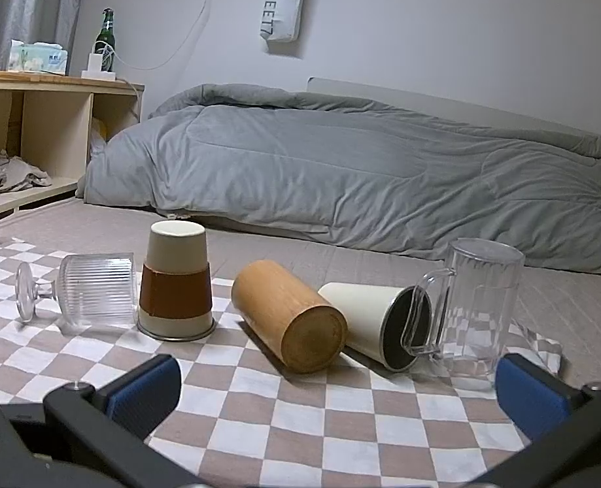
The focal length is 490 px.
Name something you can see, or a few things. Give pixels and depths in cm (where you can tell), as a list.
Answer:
- ribbed stemmed glass [90, 291]
- wooden cup [290, 317]: 40.8 cm
- clear glass mug [476, 307]
- brown sleeve [175, 284]: 44.9 cm

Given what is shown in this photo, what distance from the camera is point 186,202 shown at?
1156mm

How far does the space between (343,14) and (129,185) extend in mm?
860

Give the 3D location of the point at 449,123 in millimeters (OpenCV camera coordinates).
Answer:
(454, -373, 1413)

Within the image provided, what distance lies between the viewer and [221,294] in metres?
0.581

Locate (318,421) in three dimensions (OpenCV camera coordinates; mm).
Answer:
(12, 135, 353)

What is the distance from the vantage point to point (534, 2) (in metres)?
1.364

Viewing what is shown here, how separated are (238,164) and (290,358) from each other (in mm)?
842

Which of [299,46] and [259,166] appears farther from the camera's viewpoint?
[299,46]

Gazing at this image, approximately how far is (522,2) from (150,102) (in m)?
1.308

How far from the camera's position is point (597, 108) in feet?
4.674

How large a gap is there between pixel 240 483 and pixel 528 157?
131.0cm

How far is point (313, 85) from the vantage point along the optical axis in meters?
1.494

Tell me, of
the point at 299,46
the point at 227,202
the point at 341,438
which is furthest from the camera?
the point at 299,46

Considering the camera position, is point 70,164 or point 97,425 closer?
point 97,425

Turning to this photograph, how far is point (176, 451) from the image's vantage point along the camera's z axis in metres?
0.300

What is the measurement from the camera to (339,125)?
4.405ft

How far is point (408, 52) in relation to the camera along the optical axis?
145.3 cm
